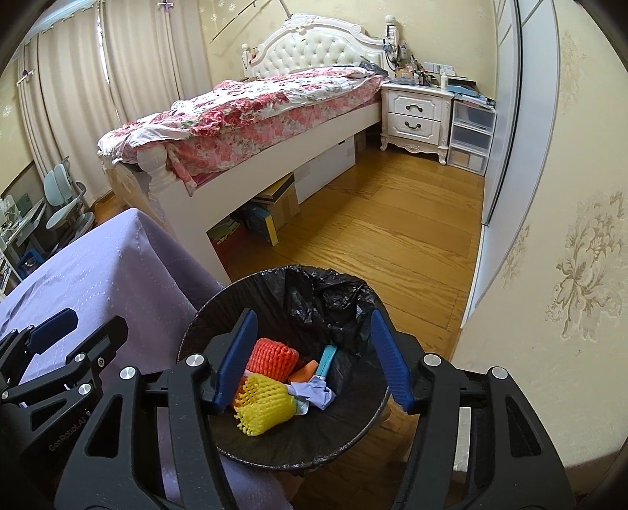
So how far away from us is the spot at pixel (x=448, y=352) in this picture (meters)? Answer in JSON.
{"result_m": 0.643}
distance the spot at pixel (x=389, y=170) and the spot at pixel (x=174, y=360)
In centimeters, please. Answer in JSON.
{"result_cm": 158.5}
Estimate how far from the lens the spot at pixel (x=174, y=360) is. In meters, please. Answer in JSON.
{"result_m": 0.258}
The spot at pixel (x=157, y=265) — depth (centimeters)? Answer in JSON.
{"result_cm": 28.6}
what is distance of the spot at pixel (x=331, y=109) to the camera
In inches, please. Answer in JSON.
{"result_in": 43.8}
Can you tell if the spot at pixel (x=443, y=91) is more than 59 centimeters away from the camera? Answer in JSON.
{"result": true}
